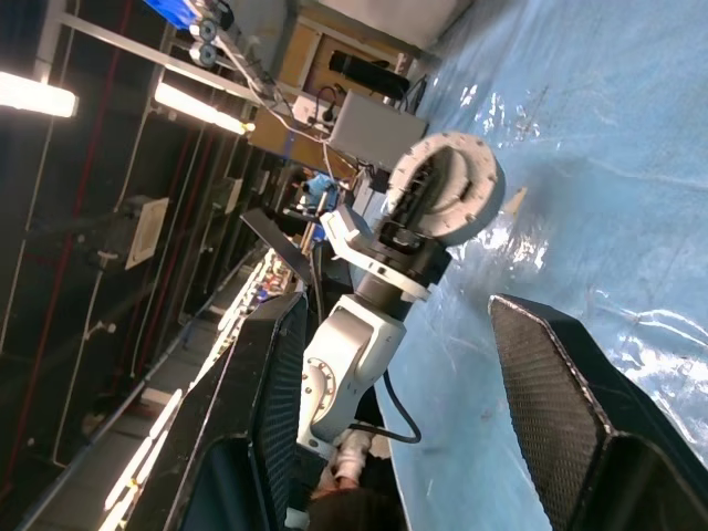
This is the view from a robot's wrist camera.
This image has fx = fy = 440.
Prompt: What's the length of the vector from point [508, 29] to point [507, 389] in m?
Response: 0.65 m

Prompt: Give me the range from the camera to point [507, 389]. Use m.
Response: 0.10 m

Prompt: Tell me by how much point [508, 29] is farther from the camera than point [428, 273]. Use m.
Response: 0.28 m

Prompt: How far does the camera sit from point [645, 340] in m?
Response: 0.20 m

Prompt: Which is at less depth: point [564, 129] or point [600, 197]?
Response: Point [600, 197]

Prompt: Point [657, 76] closer than 0.5 m to the lens? Answer yes or no.
Response: Yes

